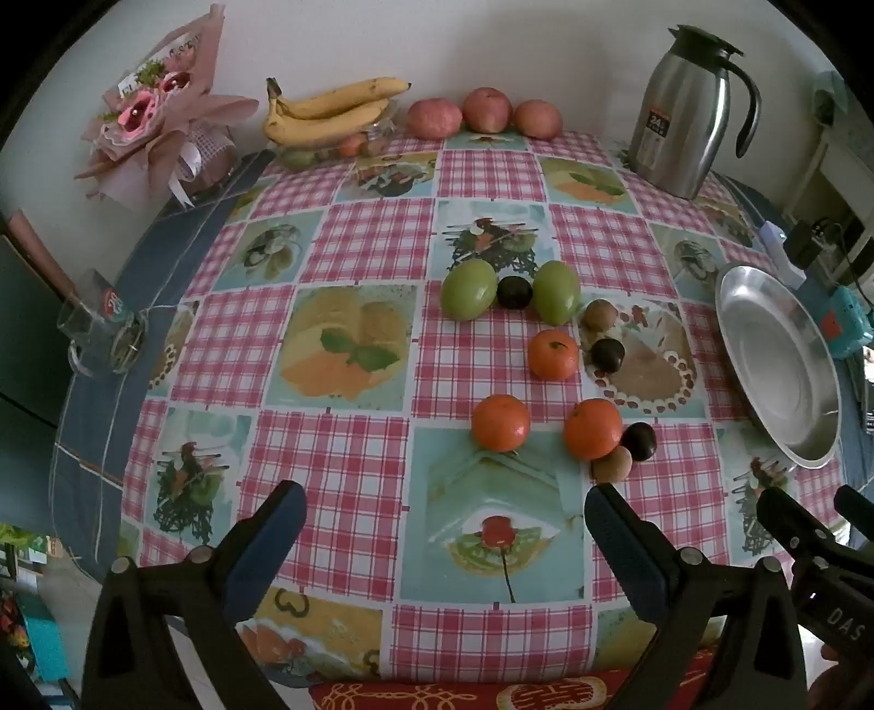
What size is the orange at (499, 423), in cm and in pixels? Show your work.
Actual span ≈ 3.6 cm
Edges: (471, 423), (530, 423)
Apparent span = 530 - 471 = 59 px
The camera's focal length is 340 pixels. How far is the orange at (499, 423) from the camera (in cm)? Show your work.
Depth = focal length · actual span / apparent span = 340 · 3.6 / 59 = 20.7 cm
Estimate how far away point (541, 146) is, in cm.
38.6
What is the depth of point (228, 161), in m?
0.41
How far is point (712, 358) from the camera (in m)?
0.24
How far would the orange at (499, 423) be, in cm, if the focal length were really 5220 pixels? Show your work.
Depth = focal length · actual span / apparent span = 5220 · 3.6 / 59 = 318.5 cm
